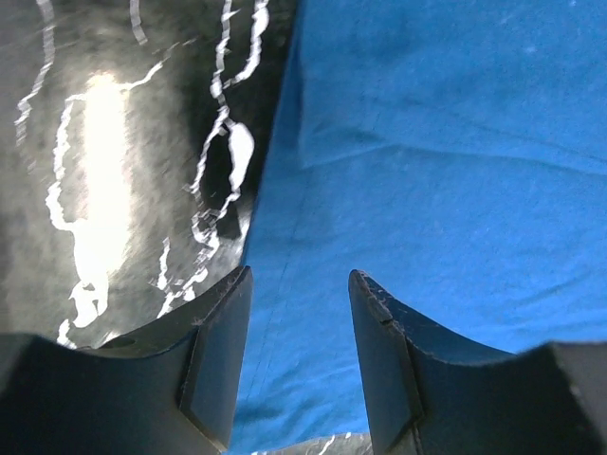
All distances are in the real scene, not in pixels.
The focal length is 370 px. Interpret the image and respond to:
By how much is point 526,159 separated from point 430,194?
52 millimetres

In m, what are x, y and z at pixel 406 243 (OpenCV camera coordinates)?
(0.052, 0.006, 0.188)

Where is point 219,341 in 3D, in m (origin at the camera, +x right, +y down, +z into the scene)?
(-0.022, 0.028, 0.094)

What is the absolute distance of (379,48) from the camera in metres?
0.14

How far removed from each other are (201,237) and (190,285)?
2.6cm

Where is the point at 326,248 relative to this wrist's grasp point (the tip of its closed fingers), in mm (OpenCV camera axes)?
(12, -11, 29)

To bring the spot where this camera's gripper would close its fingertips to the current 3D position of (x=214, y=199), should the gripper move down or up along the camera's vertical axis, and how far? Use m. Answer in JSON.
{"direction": "up", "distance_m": 0.032}

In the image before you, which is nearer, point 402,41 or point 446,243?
point 402,41

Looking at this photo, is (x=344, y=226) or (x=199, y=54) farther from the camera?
(x=344, y=226)

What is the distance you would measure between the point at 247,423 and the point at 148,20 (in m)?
0.21

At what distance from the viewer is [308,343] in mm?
204

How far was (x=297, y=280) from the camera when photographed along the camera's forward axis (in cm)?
18.2

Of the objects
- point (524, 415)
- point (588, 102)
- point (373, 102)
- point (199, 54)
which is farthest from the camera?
point (588, 102)

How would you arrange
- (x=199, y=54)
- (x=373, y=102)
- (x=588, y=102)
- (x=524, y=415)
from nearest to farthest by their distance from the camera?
(x=524, y=415) → (x=199, y=54) → (x=373, y=102) → (x=588, y=102)

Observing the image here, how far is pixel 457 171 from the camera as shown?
175 mm

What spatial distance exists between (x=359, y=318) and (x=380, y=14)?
109 millimetres

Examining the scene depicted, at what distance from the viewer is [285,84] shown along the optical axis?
13.9cm

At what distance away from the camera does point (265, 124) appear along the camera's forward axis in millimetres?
144

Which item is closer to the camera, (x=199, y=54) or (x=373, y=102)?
(x=199, y=54)

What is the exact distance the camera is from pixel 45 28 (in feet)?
0.38

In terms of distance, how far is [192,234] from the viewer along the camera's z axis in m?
0.16

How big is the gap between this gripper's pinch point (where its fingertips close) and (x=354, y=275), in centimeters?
2.2

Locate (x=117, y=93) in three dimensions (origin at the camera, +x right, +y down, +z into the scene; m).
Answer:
(-0.065, -0.048, 0.127)

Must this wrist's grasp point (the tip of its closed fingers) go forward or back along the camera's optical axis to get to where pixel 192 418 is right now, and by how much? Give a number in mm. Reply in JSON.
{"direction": "back", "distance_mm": 77}

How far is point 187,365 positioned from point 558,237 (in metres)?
0.22

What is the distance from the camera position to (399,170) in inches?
6.58

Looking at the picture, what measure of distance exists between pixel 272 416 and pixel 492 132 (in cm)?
19.9
